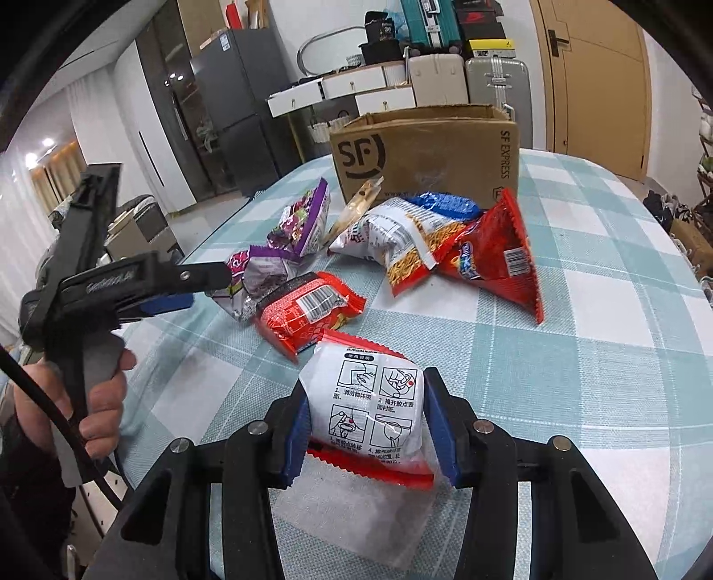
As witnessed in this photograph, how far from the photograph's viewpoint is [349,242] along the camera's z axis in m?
0.24

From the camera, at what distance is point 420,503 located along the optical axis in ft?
0.38

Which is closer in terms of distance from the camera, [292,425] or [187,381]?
[292,425]

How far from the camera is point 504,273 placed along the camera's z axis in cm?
17.9

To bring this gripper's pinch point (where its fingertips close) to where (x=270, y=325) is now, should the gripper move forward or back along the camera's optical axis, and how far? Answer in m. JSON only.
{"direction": "forward", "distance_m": 0.060}

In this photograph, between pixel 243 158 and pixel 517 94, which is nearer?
pixel 517 94

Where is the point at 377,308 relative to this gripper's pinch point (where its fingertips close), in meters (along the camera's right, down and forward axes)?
(0.005, -0.036, 0.093)

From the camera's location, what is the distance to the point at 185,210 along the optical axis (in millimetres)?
2861

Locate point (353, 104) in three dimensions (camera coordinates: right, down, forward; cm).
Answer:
(-12.1, -148.0, 158.6)

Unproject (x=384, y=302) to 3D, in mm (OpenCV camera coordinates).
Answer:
(12, -4, 225)

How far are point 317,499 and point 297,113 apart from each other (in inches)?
93.15

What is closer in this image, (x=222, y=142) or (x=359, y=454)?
(x=359, y=454)

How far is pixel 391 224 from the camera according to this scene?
0.21m

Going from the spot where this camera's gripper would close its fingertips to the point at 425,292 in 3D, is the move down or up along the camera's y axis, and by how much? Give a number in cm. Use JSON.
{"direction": "up", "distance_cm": 4.9}

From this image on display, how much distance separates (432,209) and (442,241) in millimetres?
42

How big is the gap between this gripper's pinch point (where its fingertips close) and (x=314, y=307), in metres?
0.09

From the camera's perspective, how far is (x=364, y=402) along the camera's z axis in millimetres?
100

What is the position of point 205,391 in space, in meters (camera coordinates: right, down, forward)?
(-0.141, 0.072, 0.196)

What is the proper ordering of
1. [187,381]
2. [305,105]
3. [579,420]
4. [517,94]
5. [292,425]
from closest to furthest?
[292,425] < [579,420] < [187,381] < [517,94] < [305,105]

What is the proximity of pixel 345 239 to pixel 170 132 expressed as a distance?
341.6 cm

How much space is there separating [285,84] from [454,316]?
2.62 meters

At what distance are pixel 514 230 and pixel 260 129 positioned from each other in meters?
2.35

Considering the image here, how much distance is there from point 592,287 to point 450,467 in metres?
0.22

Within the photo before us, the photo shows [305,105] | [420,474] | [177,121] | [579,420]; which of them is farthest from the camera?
[177,121]

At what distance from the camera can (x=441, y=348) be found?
0.18m

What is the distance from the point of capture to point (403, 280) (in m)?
0.21

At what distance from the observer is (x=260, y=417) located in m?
0.17
